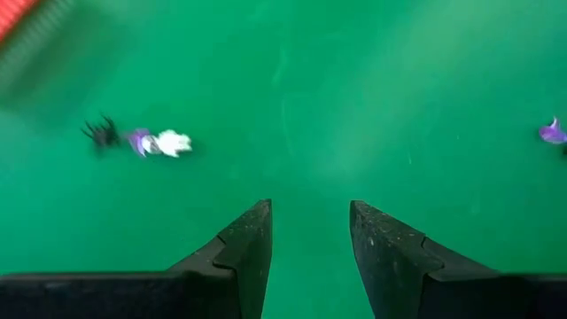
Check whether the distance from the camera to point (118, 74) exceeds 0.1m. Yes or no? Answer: yes
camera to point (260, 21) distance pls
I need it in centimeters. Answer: Close to 24.9cm.
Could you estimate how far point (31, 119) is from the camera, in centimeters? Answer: Maybe 23.2cm.
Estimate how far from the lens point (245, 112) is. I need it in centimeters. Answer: Roughly 24.4cm from the viewpoint.
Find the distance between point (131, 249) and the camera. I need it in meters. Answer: Roughly 0.233m.
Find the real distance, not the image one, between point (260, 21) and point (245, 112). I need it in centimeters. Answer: That's roughly 8.1cm.
